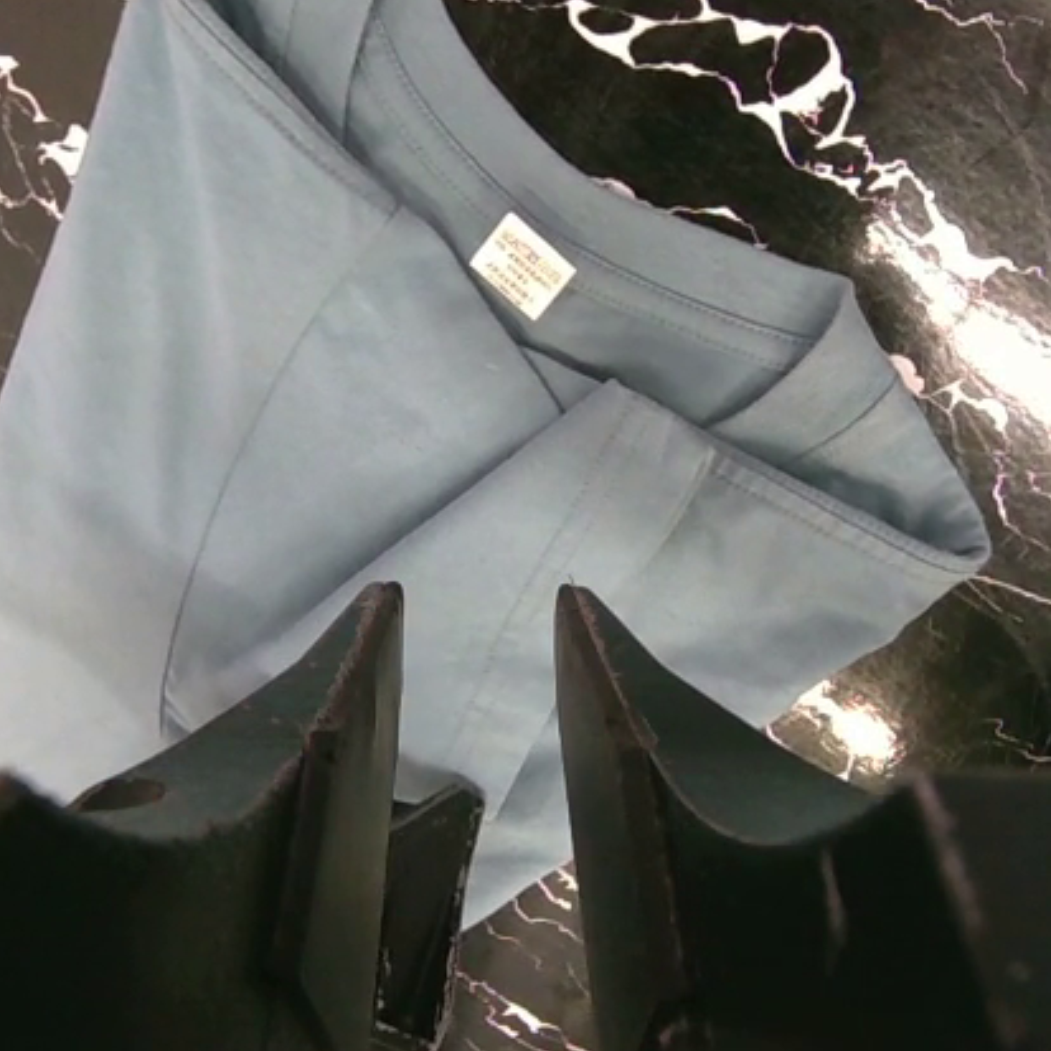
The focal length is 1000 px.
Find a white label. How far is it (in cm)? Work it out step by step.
Location: (519, 265)
Endpoints: (490, 238), (557, 296)
Apparent size = √((557 − 490)² + (296 − 238)²) = 89 px
Physical size ≈ 2.5 cm
Depth = focal length × physical size / apparent size = 1000 × 2.5 / 89 = 28.1 cm
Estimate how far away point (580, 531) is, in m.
0.295
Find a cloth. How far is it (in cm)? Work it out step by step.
Location: (270, 404)
Endpoints: (25, 321), (912, 615)
Apparent size = √((912 − 25)² + (615 − 321)²) = 934 px
Physical size ≈ 29.8 cm
Depth = focal length × physical size / apparent size = 1000 × 29.8 / 934 = 31.9 cm
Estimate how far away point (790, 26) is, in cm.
24.6
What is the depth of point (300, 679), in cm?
10.7
